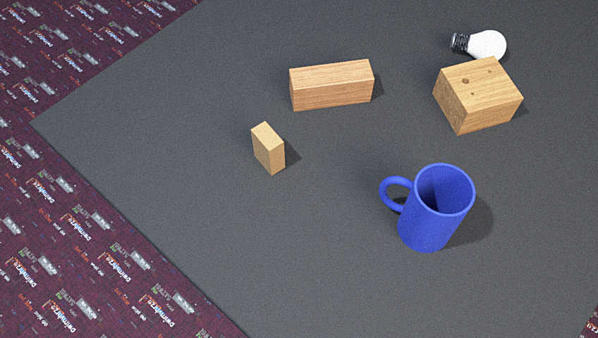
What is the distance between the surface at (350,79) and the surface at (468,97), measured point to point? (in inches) 7 in
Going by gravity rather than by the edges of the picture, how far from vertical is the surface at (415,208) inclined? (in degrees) 0°
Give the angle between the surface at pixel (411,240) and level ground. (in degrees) 90°
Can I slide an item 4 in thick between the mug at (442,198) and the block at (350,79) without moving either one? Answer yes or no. yes
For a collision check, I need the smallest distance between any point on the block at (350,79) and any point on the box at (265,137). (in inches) 3 in
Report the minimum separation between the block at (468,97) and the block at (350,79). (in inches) 4 in
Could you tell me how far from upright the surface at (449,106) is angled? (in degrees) 0°
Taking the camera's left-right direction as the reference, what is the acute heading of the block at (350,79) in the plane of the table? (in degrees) 9°
